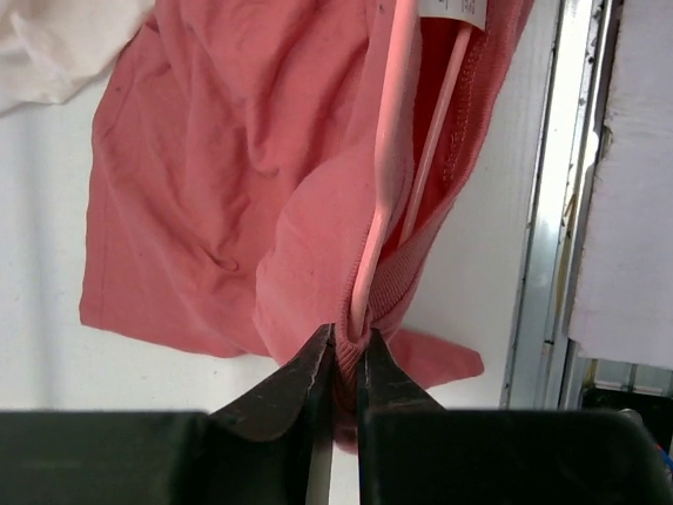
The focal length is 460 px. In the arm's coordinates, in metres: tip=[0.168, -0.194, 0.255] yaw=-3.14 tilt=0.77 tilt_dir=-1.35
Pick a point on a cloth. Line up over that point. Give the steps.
Cloth: at (230, 202)
Going straight down, the gripper lands at: (422, 268)
Gap right in the image ≈ -0.162 m
Gap up in the image ≈ 0.054 m
Image right, in the arm's axes = (cos(yaw), sin(yaw)) = (cos(-3.14), sin(-3.14)) = (-1.000, -0.002)
Image up, in the arm's axes = (-sin(yaw), cos(yaw)) = (0.002, -1.000)
Move = gap right · image right + gap up · image up = -0.162 · (-1.000, -0.002) + 0.054 · (0.002, -1.000) = (0.162, -0.054) m
Goal = tip + move = (0.168, -0.194) + (0.162, -0.054) = (0.330, -0.248) m
Distance to move = √(0.162² + (-0.054)²) = 0.171 m
Lined up already (within 0.02 m)? 0.171 ≥ 0.02, so no
